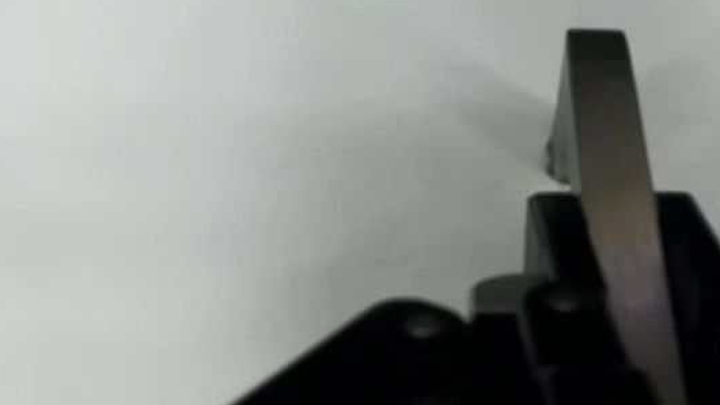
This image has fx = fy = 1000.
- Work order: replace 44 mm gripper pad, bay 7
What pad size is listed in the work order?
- 44 mm
- I want to know how far the point located at x=601, y=75 is from the camera. Use a full sentence.
- In this image, the depth of the point located at x=601, y=75 is roughly 16.8cm.
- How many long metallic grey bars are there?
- There is one long metallic grey bar.
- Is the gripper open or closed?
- Can't tell from this view
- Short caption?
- Blurry gripper against a plain pale surface
